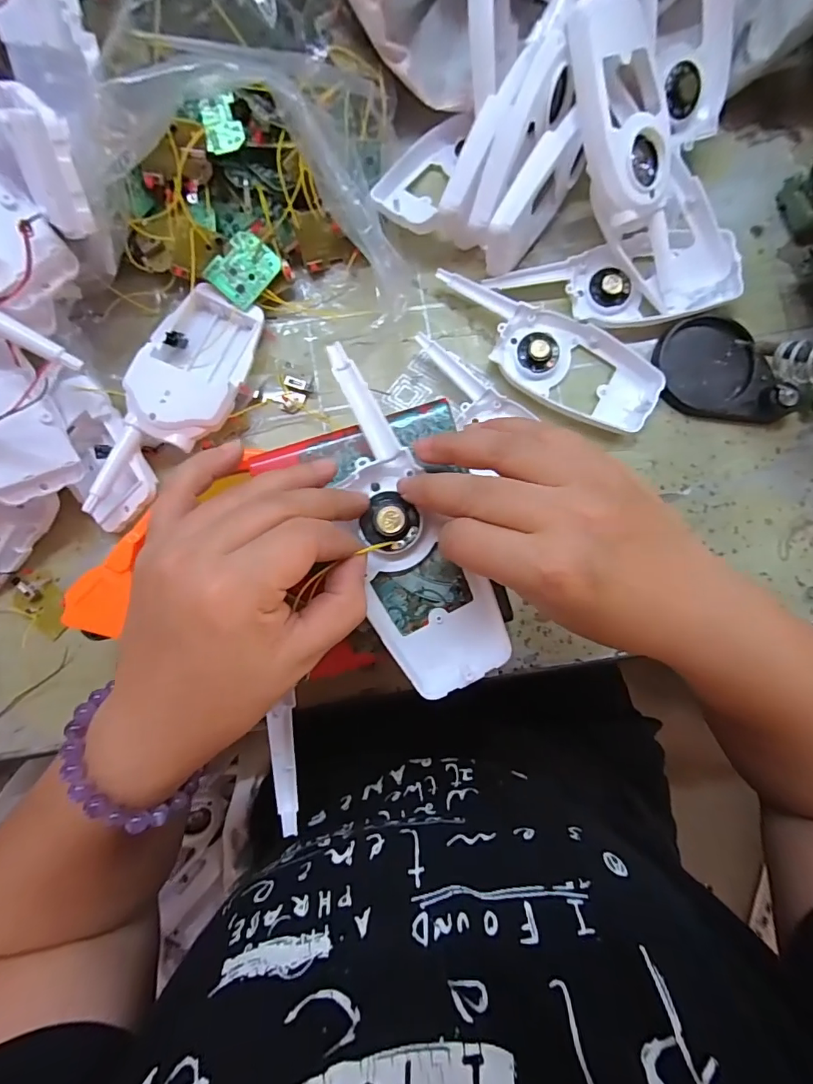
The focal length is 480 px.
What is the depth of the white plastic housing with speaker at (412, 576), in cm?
23.1
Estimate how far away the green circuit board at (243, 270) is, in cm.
32.0
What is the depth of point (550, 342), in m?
0.324
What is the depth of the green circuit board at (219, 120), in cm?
30.3
